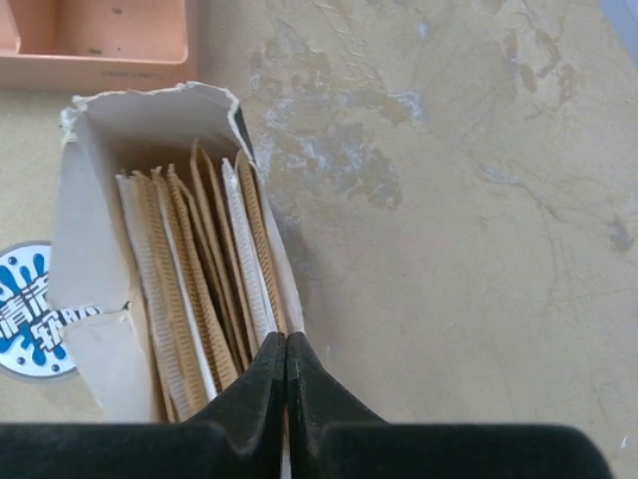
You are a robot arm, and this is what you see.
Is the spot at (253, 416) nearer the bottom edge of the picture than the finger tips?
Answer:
Yes.
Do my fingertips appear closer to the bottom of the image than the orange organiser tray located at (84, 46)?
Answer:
Yes.
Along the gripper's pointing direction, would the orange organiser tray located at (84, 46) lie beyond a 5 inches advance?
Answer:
Yes.
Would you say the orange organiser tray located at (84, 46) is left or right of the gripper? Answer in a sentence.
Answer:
The lateral correction needed for the orange organiser tray located at (84, 46) is to the left.
